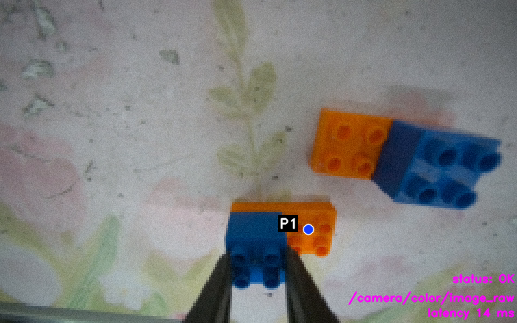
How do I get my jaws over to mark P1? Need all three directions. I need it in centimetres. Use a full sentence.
The three-part move needed to put the fingertips on mark P1 is 3.1 centimeters to the right, 0.2 centimeters up and 1.9 centimeters forward.

